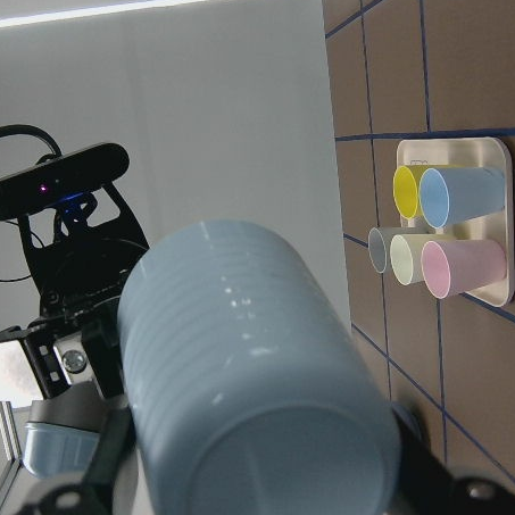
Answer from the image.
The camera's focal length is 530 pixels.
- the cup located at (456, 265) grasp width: 7 centimeters
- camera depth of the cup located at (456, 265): 66 centimeters
